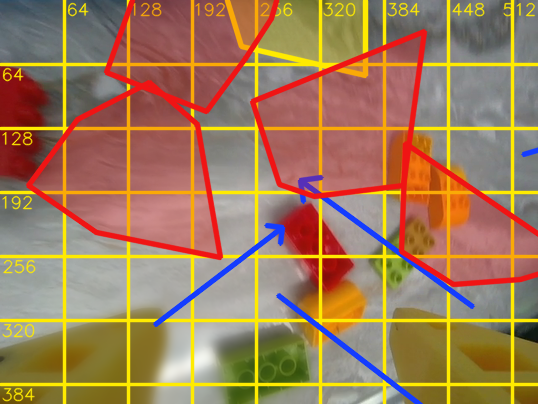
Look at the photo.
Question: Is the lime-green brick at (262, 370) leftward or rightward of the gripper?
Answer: Left

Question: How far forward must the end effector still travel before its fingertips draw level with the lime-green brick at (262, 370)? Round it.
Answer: Approximately 4 inches

